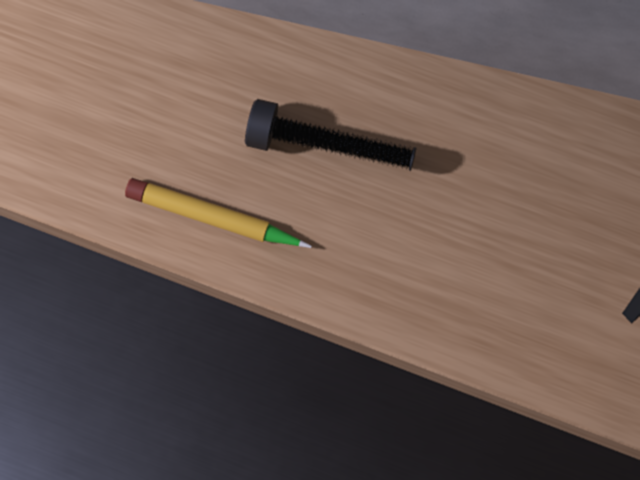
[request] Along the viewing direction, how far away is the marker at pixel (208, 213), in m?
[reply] about 1.19 m
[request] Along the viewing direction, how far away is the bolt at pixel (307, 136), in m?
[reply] about 1.19 m
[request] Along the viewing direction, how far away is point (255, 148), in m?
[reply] about 1.20 m
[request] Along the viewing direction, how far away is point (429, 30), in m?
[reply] about 1.19 m
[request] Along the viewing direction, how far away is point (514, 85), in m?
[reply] about 1.22 m
